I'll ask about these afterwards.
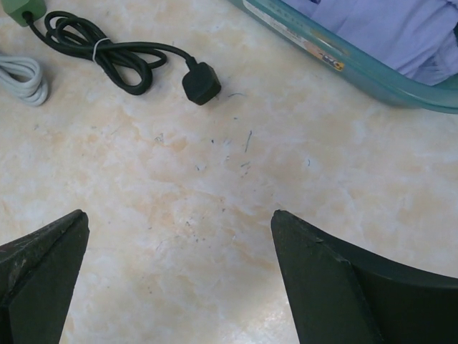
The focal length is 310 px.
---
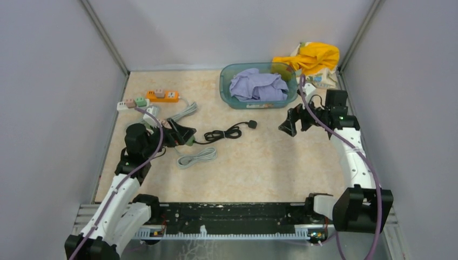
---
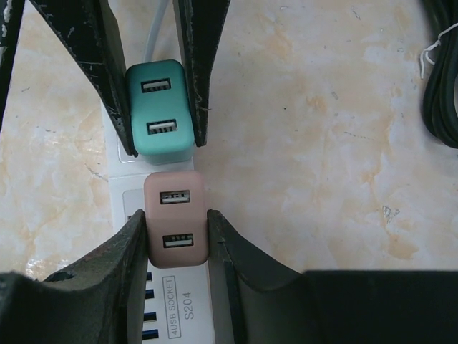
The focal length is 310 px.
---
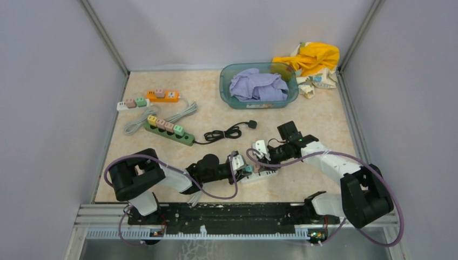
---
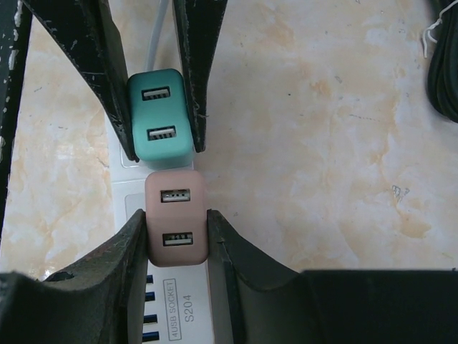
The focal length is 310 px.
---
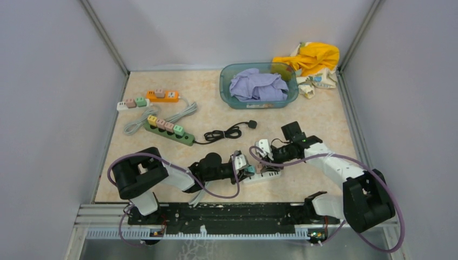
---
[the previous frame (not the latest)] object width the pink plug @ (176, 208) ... 1.0 inches
